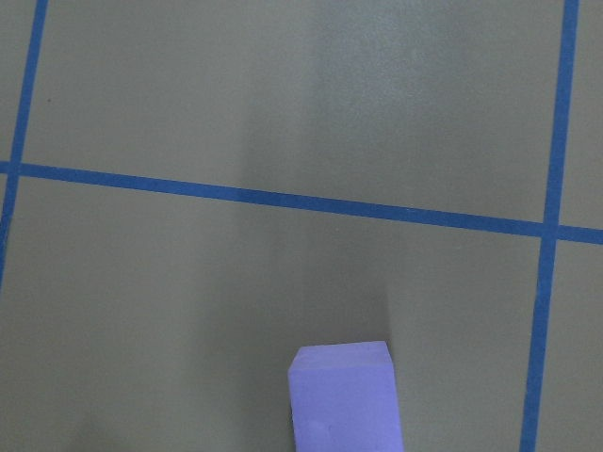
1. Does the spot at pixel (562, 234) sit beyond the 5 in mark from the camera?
Yes
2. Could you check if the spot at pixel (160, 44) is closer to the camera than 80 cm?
Yes
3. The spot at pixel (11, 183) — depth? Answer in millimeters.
340
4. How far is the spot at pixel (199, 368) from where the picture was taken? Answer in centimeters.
31.6
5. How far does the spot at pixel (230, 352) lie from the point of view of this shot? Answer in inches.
12.4
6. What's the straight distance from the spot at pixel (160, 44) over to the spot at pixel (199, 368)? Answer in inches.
9.7
